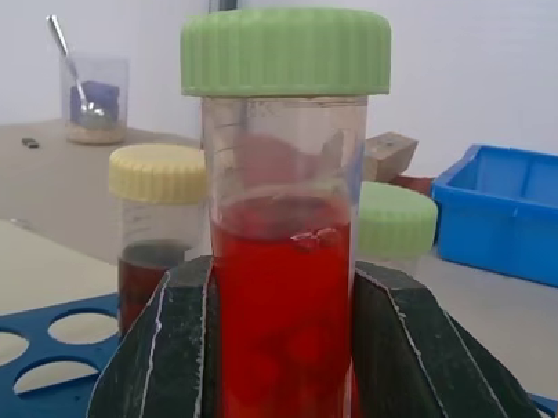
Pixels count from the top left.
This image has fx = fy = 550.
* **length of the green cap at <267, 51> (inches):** 1.2
